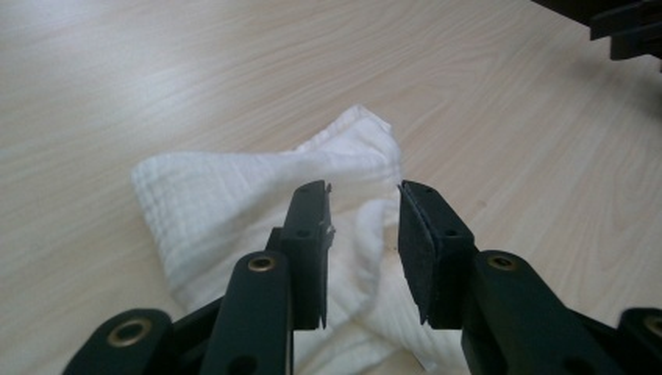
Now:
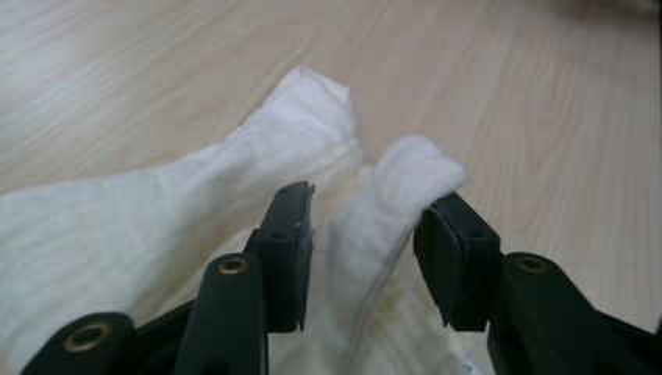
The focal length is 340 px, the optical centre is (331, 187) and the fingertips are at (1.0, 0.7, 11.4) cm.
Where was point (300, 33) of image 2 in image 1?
[441, 95]
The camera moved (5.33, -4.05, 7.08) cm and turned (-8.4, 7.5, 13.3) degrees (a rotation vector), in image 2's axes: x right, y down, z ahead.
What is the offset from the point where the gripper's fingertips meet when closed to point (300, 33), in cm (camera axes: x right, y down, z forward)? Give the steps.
Same point in image 1: (441, 95)
Lens distortion: small
Without the rotation = (441, 95) rotated by (8.4, -7.5, -13.3) degrees = (368, 24)
Parallax in x = 368 - 300 = 68 px
Pixels from centre = 368 - 331 = 37 px
Depth = (focal length × move right - pixels from centre × move ahead) / parallax = (340 × 5.33 - 37 × 7.08) / 68 = (1812.2 - 261.96) / 68 = 1550.24 / 68 = 22.8 cm
Right of the camera = (x - centre x) × depth / focal length = (300 - 331) × 22.8 / 340 = -2.1 cm
Down from the camera = (y - centre y) × depth / focal length = (33 - 187) × 22.8 / 340 = -10.3 cm
From the fingertips = (right, down, depth) - fingertips = (-2.1, -10.3, 22.8) - (1.0, 0.7, 11.4) = (-3.1, -11.0, 11.4) cm
Would closing now pinch that exact spot? no
